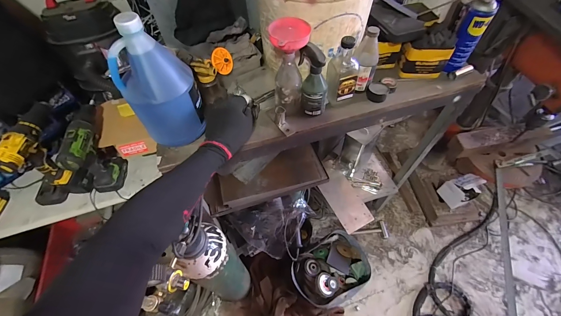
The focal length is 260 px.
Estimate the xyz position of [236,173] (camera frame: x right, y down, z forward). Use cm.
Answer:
(-16.3, 5.8, 95.6)

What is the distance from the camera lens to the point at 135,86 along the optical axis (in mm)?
495

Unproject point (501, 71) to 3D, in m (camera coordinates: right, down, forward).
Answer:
(0.919, -0.358, 1.067)

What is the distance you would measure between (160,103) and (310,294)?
3.595 feet

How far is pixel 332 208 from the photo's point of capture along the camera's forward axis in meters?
1.19

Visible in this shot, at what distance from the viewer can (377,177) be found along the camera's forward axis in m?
1.29

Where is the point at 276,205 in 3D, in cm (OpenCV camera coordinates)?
(-1.5, 19.5, 104.6)

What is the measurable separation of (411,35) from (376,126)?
533mm

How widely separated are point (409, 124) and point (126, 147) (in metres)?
1.94

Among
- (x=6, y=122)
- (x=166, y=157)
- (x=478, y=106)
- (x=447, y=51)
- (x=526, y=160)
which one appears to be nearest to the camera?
(x=166, y=157)

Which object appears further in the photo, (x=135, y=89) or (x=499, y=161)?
(x=499, y=161)

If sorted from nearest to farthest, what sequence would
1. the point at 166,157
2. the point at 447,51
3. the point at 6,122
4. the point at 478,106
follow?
the point at 166,157 → the point at 447,51 → the point at 6,122 → the point at 478,106

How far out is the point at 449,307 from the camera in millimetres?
1323

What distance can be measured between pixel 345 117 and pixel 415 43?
275 mm

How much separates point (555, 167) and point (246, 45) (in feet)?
6.90

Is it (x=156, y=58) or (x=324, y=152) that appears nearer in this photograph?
(x=156, y=58)

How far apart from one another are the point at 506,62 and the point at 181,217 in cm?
132.6

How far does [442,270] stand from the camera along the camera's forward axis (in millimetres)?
1417

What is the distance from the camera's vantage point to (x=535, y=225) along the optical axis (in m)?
1.55

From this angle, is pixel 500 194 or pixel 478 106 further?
pixel 478 106

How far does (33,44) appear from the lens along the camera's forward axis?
796 millimetres

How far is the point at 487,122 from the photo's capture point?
209.9 centimetres

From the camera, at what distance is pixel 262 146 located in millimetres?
646
